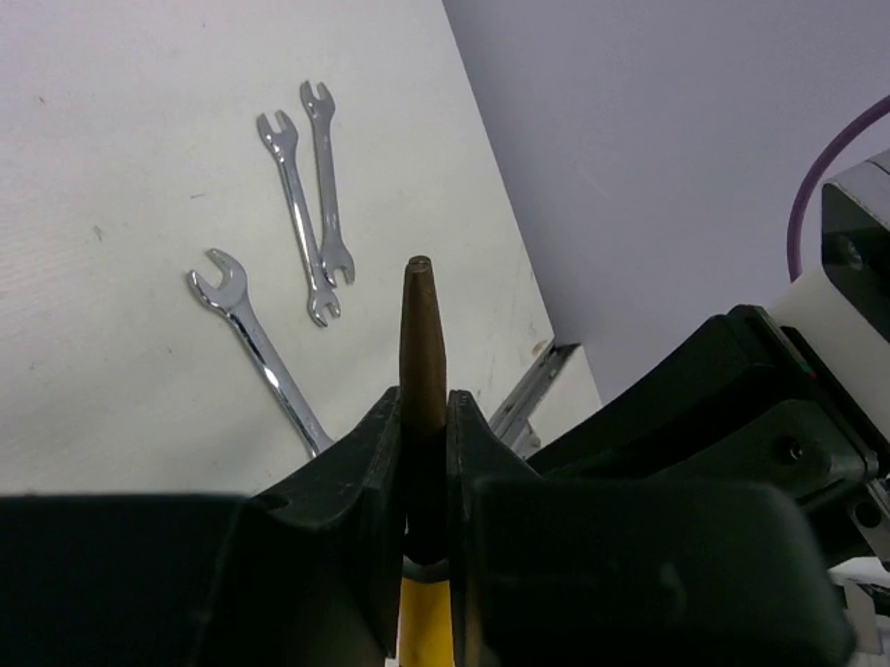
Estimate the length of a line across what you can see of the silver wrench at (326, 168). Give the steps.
Real size: about 12.9 cm
Edges: (317, 97), (339, 268)
Size in the image = sqrt((339 - 317)^2 + (268 - 97)^2) = 172 px
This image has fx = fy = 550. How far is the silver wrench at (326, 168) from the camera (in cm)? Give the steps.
Distance = focal length * real size / size in the image = 550 * 12.9 / 172 = 41.2 cm
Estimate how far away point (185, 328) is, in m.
0.29
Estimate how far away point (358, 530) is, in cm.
6.4
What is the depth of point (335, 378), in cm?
38.0
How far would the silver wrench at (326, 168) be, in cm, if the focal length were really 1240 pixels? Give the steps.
Distance = focal length * real size / size in the image = 1240 * 12.9 / 172 = 93.0 cm
